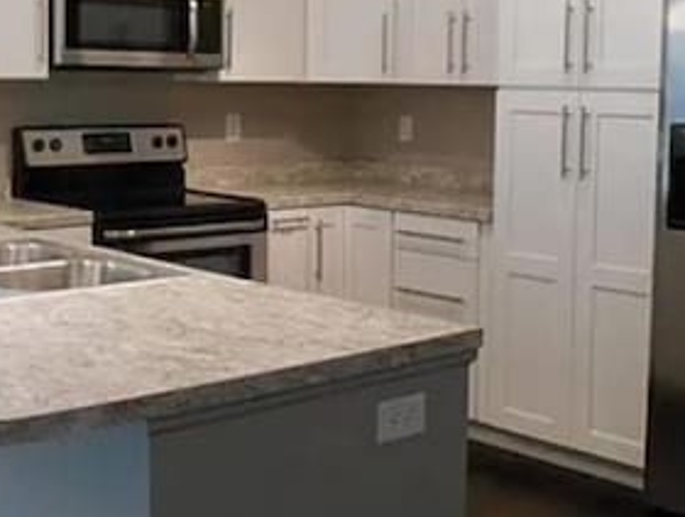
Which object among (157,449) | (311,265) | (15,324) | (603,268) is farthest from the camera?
(311,265)

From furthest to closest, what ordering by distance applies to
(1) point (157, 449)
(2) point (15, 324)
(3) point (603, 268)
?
(3) point (603, 268), (2) point (15, 324), (1) point (157, 449)

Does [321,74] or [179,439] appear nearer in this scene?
[179,439]

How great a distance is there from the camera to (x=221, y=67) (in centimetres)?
465

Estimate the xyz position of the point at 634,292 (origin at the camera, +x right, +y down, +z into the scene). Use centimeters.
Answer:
(95, 11, 385)

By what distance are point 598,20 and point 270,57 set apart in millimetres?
1451

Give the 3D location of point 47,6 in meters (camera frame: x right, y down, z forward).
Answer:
(-1.03, -0.88, 4.11)

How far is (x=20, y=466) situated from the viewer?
7.22ft

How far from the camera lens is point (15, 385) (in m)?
1.83

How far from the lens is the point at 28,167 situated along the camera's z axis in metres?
4.42

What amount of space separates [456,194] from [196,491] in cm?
317

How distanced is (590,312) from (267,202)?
1292 millimetres

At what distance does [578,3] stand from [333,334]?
2155 millimetres

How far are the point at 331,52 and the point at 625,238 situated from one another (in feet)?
5.27

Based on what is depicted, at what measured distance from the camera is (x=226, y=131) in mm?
5147

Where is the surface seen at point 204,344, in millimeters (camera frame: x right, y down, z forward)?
(-247, 152, 2135)

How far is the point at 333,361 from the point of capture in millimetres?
2048

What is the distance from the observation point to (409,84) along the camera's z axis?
493 cm

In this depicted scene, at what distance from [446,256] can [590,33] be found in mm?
1036

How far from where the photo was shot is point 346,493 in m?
2.18

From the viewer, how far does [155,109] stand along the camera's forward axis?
487cm

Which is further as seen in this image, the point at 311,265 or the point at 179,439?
the point at 311,265

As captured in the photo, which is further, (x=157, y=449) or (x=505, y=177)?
(x=505, y=177)
